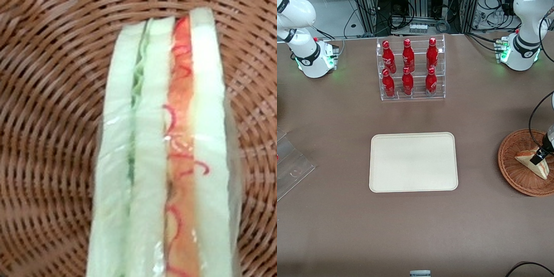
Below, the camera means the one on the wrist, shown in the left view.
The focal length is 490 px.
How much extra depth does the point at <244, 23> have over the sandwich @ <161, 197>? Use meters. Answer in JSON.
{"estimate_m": 0.078}
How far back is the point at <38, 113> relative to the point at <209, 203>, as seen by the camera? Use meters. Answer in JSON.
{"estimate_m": 0.100}
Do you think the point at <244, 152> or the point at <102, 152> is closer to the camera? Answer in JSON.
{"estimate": "point at <102, 152>"}
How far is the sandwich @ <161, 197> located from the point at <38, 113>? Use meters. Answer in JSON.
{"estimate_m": 0.122}
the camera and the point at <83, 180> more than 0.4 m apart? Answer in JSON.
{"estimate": false}
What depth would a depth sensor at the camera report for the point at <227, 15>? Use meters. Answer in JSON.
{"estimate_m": 0.245}
